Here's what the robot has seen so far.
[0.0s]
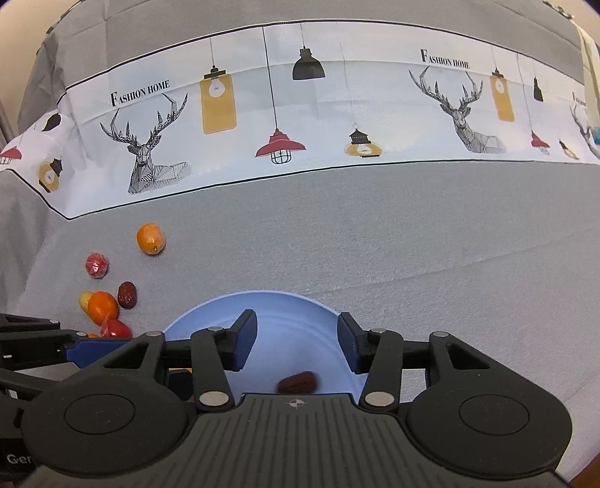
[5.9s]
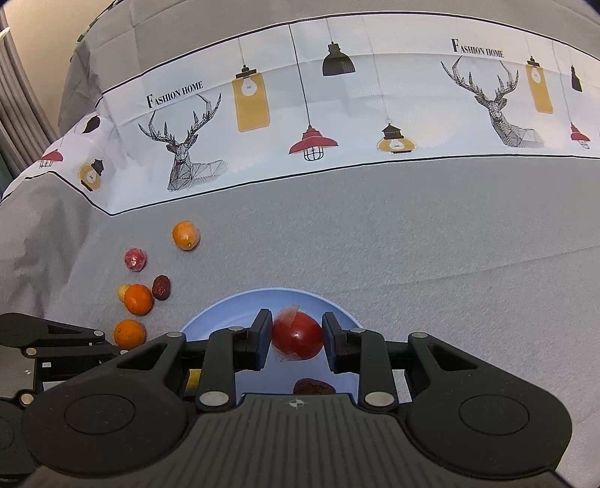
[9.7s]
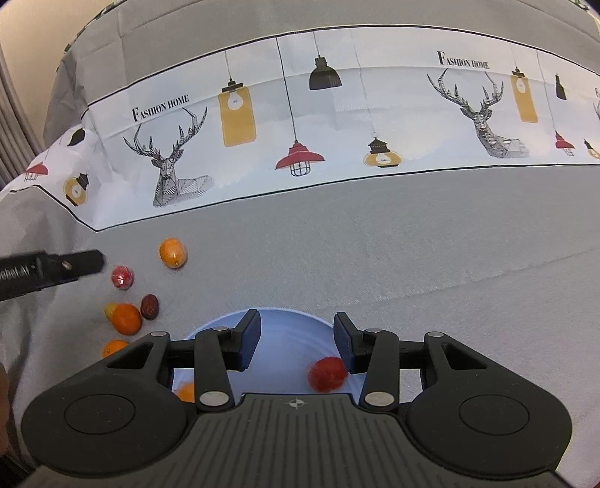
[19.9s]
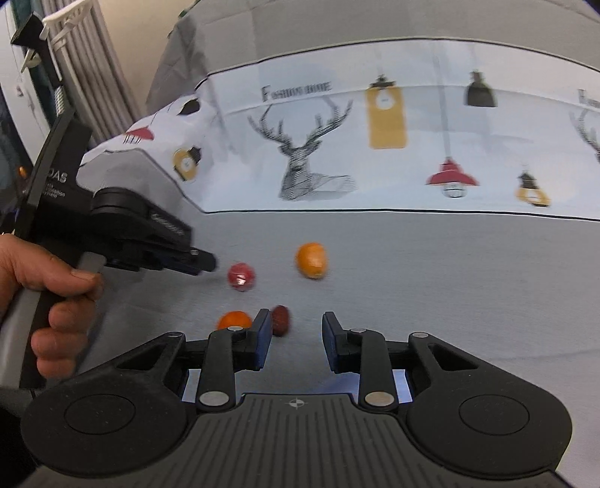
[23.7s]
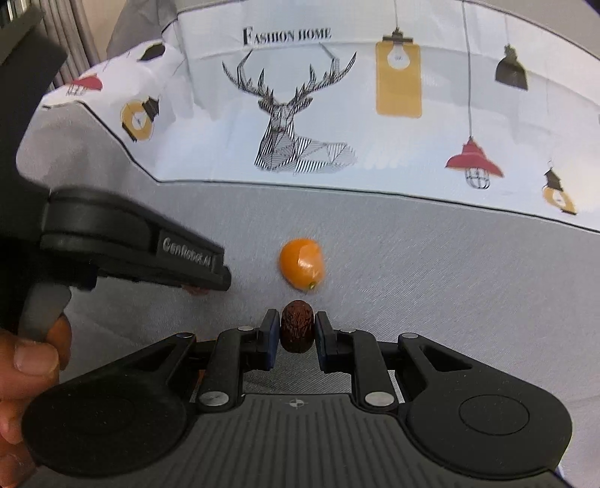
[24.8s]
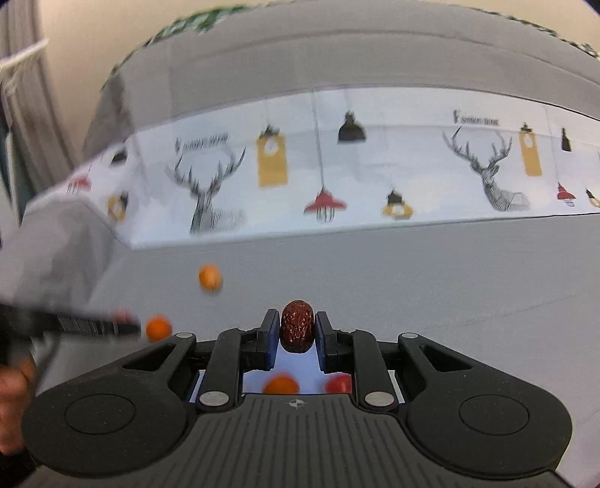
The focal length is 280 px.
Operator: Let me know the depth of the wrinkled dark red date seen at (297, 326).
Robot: 14cm
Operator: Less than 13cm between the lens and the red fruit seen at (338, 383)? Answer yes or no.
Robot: no
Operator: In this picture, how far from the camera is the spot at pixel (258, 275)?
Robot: 42cm
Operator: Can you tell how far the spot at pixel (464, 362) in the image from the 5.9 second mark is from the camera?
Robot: 7cm
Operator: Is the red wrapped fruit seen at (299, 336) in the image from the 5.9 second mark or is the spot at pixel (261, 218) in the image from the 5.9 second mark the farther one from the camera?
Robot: the spot at pixel (261, 218) in the image from the 5.9 second mark
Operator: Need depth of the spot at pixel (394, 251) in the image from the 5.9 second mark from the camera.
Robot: 29cm
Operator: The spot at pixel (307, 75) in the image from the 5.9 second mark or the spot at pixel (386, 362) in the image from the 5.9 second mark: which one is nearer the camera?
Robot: the spot at pixel (386, 362) in the image from the 5.9 second mark
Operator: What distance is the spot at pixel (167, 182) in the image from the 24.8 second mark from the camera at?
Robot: 59cm
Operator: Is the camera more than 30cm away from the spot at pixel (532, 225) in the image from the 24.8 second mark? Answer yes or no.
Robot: yes
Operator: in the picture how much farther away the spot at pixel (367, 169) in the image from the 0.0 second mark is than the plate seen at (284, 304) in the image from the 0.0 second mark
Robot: 16cm
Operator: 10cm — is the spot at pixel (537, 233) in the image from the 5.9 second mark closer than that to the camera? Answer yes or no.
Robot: no
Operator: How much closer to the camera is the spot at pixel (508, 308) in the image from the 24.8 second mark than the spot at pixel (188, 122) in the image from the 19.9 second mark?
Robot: 18cm
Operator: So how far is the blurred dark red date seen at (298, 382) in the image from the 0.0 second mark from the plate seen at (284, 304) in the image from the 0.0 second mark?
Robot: 7cm
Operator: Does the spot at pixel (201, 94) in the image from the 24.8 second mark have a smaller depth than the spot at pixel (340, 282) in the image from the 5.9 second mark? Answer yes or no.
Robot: no
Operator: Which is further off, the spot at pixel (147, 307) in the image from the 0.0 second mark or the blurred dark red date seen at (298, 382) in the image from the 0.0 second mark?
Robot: the spot at pixel (147, 307) in the image from the 0.0 second mark
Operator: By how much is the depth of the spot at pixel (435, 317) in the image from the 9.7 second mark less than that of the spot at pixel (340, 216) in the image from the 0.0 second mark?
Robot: 10cm
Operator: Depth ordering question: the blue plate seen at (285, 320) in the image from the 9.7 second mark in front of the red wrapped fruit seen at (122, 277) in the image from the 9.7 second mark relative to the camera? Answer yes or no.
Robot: yes
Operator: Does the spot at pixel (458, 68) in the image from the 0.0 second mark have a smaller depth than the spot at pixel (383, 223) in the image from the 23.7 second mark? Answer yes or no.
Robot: no
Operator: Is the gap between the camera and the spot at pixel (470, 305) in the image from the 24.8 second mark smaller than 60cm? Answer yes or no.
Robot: yes
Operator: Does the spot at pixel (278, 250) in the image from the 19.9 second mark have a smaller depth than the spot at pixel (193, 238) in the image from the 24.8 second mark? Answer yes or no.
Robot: yes
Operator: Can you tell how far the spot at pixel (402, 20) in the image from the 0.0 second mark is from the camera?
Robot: 38cm
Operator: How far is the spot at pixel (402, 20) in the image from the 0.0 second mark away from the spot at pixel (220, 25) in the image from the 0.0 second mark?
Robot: 35cm
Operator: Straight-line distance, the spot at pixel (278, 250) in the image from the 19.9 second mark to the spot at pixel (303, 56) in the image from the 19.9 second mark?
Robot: 35cm
